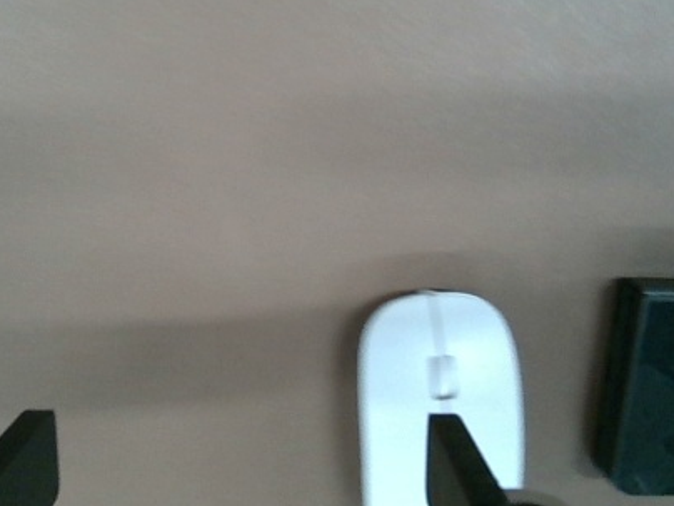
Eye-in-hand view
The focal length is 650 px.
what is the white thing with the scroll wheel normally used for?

moving a computer cursor and clicking

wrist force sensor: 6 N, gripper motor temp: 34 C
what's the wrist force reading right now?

The wrist force sensor reads 6 N.

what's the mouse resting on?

a plain brownish surface

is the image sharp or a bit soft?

It's a bit soft and blurry overall.

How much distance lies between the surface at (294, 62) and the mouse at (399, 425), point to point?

The vector from the surface at (294, 62) to the mouse at (399, 425) has a length of 13 centimeters.

